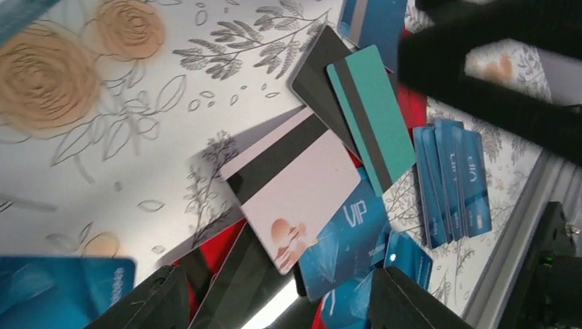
Ranking pixel (296, 38) and pixel (374, 50) by depth, the farther comes out as pixel (374, 50).
Relative to the camera, pixel (451, 279) sits at a depth of 28.8 centimetres.
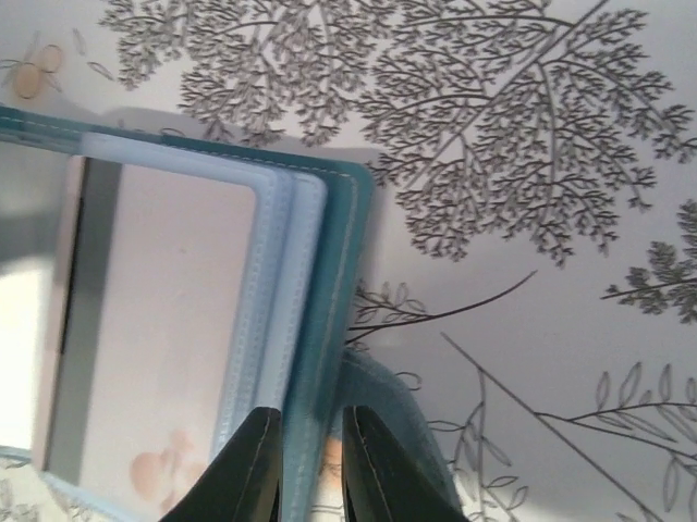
Relative to the camera, pixel (422, 301) sits at a depth of 10.4 centimetres.
